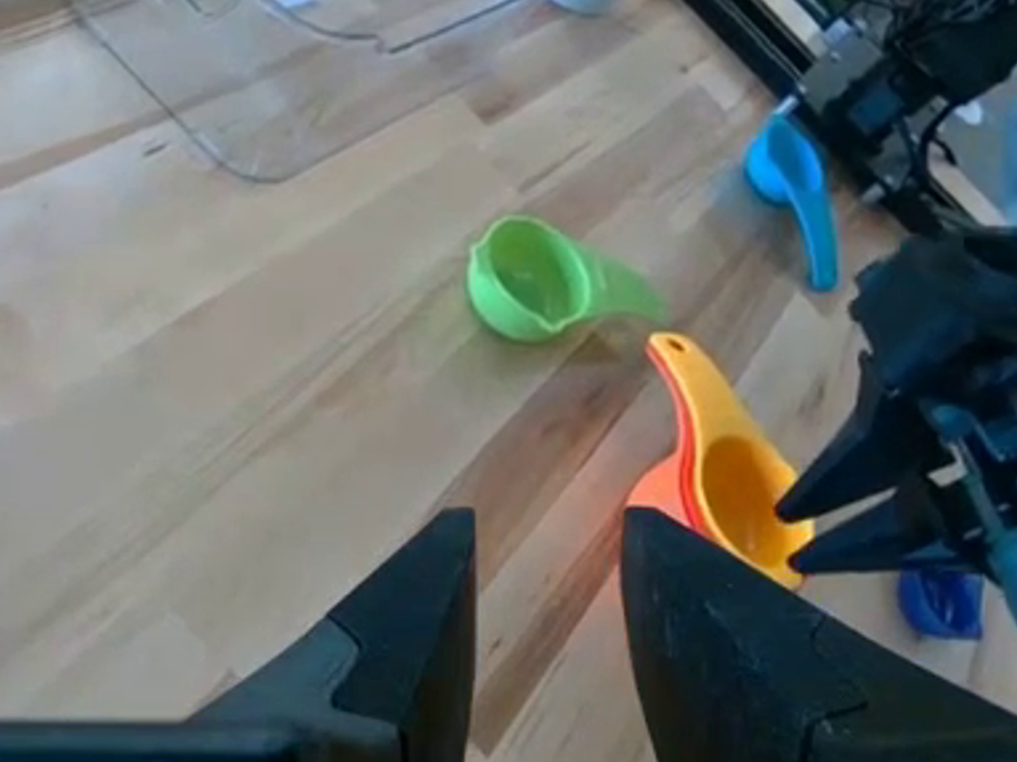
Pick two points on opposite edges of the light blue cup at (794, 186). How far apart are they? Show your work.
Physical size ≈ 11.5 cm
Endpoints: (763, 131), (837, 263)
Size in pixels = √((837 - 763)² + (263 - 131)²) = 151 px
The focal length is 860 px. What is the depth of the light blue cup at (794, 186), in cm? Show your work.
Depth = focal length × physical size / size in pixels = 860 × 11.5 / 151 = 65.5 cm
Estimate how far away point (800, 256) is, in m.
0.649
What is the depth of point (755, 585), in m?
0.082
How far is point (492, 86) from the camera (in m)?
0.557
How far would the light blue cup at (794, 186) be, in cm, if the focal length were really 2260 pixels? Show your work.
Depth = focal length × physical size / size in pixels = 2260 × 11.5 / 151 = 172.1 cm
